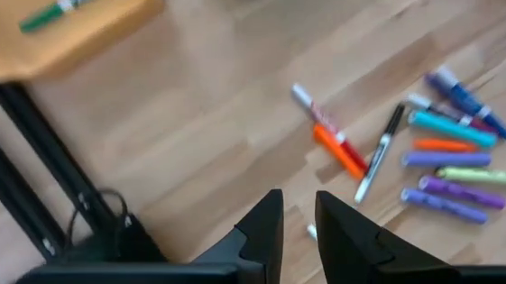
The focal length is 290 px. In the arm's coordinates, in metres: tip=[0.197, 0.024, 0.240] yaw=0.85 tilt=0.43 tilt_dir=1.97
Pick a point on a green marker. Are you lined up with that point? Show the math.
Green marker: at (65, 4)
Going straight down, the gripper lands at: (245, 179)
Gap right in the image ≈ -0.195 m
Gap up in the image ≈ 0.188 m
Image right, in the arm's axes = (cos(yaw), sin(yaw)) = (cos(0.85), sin(0.85)) = (0.660, 0.751)
Image up, in the arm's axes = (-sin(yaw), cos(yaw)) = (-0.751, 0.660)
Move = gap right × image right + gap up × image up = -0.195 × (0.660, 0.751) + 0.188 × (-0.751, 0.660) = (-0.270, -0.022) m
Target = tip + move = (0.197, 0.024) + (-0.270, -0.022) = (-0.073, 0.002) m
Distance to move = √((-0.270)² + (-0.022)²) = 0.271 m
Lined up (within 0.02 m)? 0.271 ≥ 0.02, so no
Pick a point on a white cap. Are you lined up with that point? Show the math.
White cap: at (416, 99)
Going straight down, the gripper lands at: (245, 179)
Gap right in the image ≈ 0.216 m
Gap up in the image ≈ 0.101 m
Image right, in the arm's axes = (cos(yaw), sin(yaw)) = (cos(0.85), sin(0.85)) = (0.660, 0.751)
Image up, in the arm's axes = (-sin(yaw), cos(yaw)) = (-0.751, 0.660)
Move = gap right × image right + gap up × image up = 0.216 × (0.660, 0.751) + 0.101 × (-0.751, 0.660) = (0.067, 0.229) m
Target = tip + move = (0.197, 0.024) + (0.067, 0.229) = (0.264, 0.253) m
Distance to move = √(0.067² + 0.229²) = 0.239 m
Lined up (within 0.02 m)? 0.239 ≥ 0.02, so no
